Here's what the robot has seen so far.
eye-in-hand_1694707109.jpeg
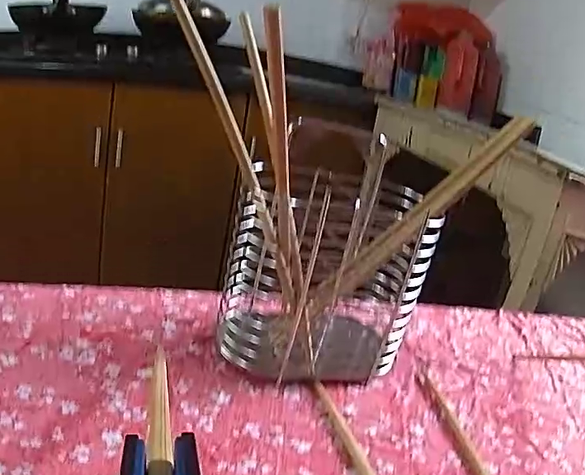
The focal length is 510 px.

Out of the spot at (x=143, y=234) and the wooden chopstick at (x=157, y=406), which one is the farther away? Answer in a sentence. Of the spot at (x=143, y=234) and the wooden chopstick at (x=157, y=406), the more remote from the camera is the spot at (x=143, y=234).
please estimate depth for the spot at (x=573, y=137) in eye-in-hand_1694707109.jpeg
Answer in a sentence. Seen from the camera, the spot at (x=573, y=137) in eye-in-hand_1694707109.jpeg lies at a depth of 1.62 m.
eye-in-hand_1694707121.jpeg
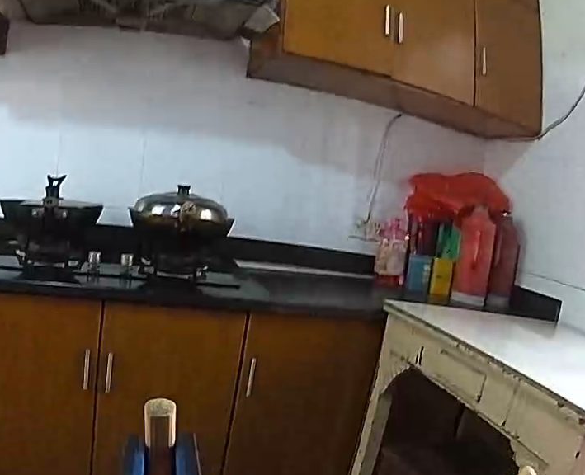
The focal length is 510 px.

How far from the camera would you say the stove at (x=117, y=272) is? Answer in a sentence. The stove at (x=117, y=272) appears at a camera distance of 1.29 m.
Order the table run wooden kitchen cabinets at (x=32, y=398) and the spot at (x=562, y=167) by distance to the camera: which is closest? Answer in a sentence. Between the table run wooden kitchen cabinets at (x=32, y=398) and the spot at (x=562, y=167), the one more in the foreground is the table run wooden kitchen cabinets at (x=32, y=398).
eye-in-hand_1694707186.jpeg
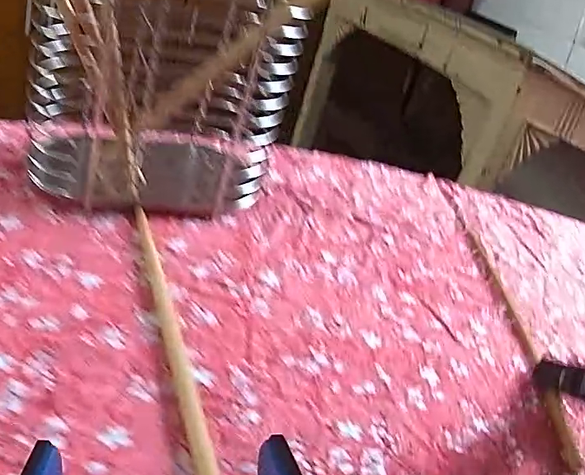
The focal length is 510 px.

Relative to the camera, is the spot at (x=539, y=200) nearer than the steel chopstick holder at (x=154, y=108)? no
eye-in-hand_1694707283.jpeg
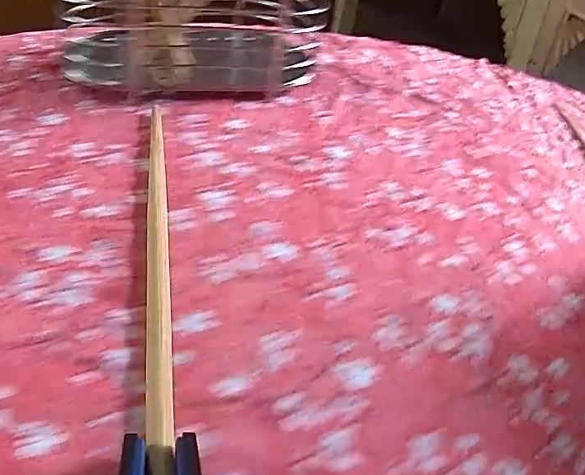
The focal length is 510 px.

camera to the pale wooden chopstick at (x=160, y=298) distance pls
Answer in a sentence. Relative to the camera, the pale wooden chopstick at (x=160, y=298) sits at a depth of 0.15 m.
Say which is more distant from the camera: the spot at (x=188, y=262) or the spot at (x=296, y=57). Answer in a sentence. Depth comparison of the spot at (x=188, y=262) and the spot at (x=296, y=57): the farther is the spot at (x=296, y=57).
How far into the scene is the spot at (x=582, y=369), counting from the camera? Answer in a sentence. The distance between the lens and the spot at (x=582, y=369) is 0.18 m.
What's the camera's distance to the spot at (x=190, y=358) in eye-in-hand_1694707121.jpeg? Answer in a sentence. The range from the camera to the spot at (x=190, y=358) in eye-in-hand_1694707121.jpeg is 1.23 m.
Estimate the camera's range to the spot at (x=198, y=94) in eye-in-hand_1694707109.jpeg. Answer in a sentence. The spot at (x=198, y=94) in eye-in-hand_1694707109.jpeg has a depth from the camera of 1.31 m.
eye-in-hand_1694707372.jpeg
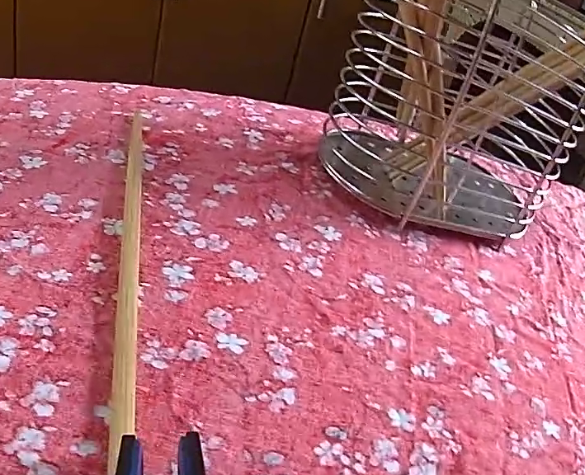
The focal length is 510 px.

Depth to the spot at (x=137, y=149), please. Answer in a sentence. The depth of the spot at (x=137, y=149) is 0.24 m.
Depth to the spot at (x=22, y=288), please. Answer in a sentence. Looking through the camera, the spot at (x=22, y=288) is about 0.15 m away.
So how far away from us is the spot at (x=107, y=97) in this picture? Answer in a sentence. In this image, the depth of the spot at (x=107, y=97) is roughly 0.28 m.
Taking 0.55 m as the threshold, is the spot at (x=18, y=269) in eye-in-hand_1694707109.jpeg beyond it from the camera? yes
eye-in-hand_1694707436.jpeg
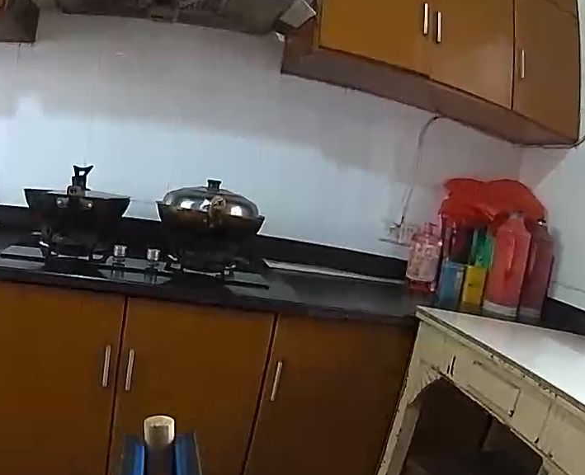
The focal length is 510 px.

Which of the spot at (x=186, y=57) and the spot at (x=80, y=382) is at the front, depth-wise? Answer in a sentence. Between the spot at (x=186, y=57) and the spot at (x=80, y=382), the lens is nearest to the spot at (x=80, y=382).
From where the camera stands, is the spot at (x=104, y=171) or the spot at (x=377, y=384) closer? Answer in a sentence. The spot at (x=104, y=171) and the spot at (x=377, y=384) differ in depth, and the closer of them is the spot at (x=377, y=384).
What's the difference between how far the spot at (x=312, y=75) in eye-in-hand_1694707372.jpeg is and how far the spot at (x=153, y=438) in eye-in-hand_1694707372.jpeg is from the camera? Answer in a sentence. Seen from the camera, the spot at (x=312, y=75) in eye-in-hand_1694707372.jpeg lies further off than the spot at (x=153, y=438) in eye-in-hand_1694707372.jpeg by about 1.24 m.
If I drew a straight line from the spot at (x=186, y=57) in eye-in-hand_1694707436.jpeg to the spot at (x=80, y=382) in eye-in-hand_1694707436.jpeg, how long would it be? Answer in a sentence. The segment joining the spot at (x=186, y=57) in eye-in-hand_1694707436.jpeg and the spot at (x=80, y=382) in eye-in-hand_1694707436.jpeg has a length of 1.12 m.
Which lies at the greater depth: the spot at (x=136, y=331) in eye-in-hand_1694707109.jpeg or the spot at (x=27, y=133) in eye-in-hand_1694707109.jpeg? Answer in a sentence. Measured from the camera, the farther of the spot at (x=136, y=331) in eye-in-hand_1694707109.jpeg and the spot at (x=27, y=133) in eye-in-hand_1694707109.jpeg is the spot at (x=27, y=133) in eye-in-hand_1694707109.jpeg.
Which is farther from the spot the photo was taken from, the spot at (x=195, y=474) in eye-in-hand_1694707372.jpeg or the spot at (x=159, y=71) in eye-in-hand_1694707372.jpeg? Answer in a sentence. Looking at the spot at (x=195, y=474) in eye-in-hand_1694707372.jpeg and the spot at (x=159, y=71) in eye-in-hand_1694707372.jpeg, the one further back is the spot at (x=159, y=71) in eye-in-hand_1694707372.jpeg.
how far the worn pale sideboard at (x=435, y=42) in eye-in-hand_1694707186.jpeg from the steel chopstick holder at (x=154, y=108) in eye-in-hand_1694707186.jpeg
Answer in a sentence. The straight-line distance between the worn pale sideboard at (x=435, y=42) in eye-in-hand_1694707186.jpeg and the steel chopstick holder at (x=154, y=108) in eye-in-hand_1694707186.jpeg is 0.84 m.
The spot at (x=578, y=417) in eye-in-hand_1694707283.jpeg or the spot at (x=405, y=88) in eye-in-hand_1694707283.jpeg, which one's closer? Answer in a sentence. Depth-wise, of the spot at (x=405, y=88) in eye-in-hand_1694707283.jpeg and the spot at (x=578, y=417) in eye-in-hand_1694707283.jpeg, the nearer is the spot at (x=578, y=417) in eye-in-hand_1694707283.jpeg.
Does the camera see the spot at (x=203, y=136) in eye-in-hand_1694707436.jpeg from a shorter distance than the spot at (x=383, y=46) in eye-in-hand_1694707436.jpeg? no
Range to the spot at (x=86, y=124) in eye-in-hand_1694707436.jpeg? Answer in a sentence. The camera sees the spot at (x=86, y=124) in eye-in-hand_1694707436.jpeg at a depth of 1.57 m.
